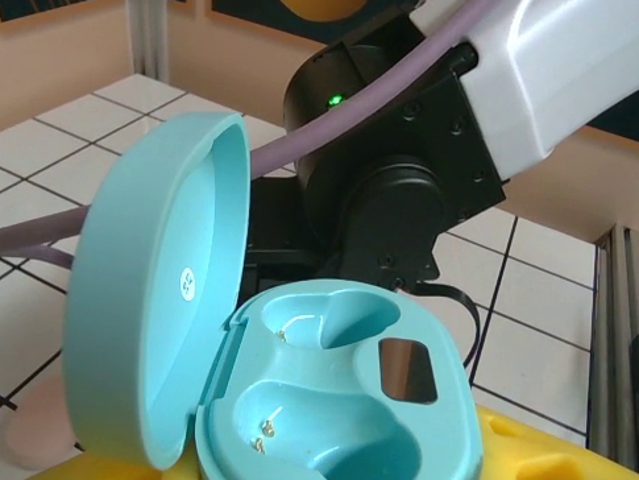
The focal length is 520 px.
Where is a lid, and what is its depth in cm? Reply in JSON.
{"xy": [186, 284], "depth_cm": 9.3}
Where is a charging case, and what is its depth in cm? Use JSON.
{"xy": [324, 421], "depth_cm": 7.6}
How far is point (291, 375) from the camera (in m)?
0.08
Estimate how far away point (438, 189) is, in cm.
16.3
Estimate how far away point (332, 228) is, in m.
0.18
